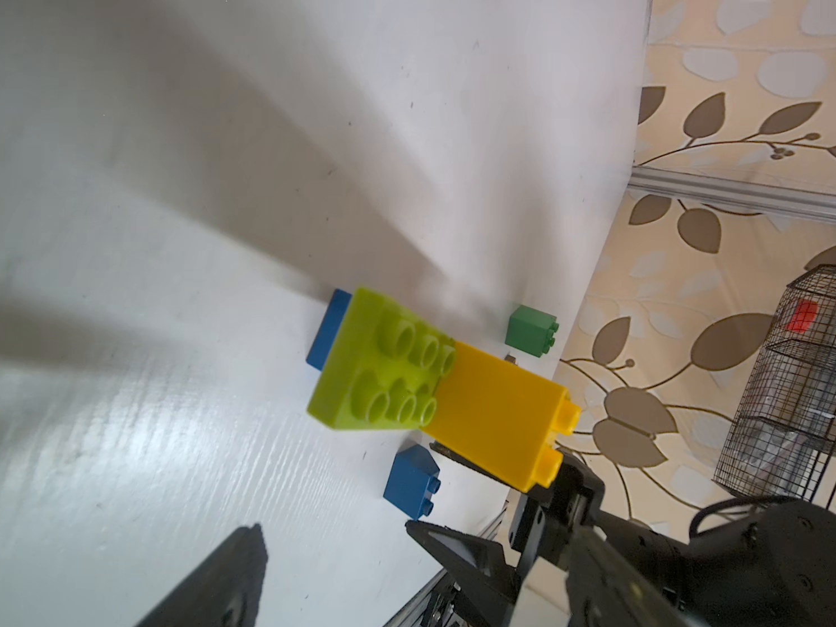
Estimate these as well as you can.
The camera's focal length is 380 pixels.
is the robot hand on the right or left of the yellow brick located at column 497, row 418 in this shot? left
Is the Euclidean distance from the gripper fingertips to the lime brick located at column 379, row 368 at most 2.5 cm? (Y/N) N
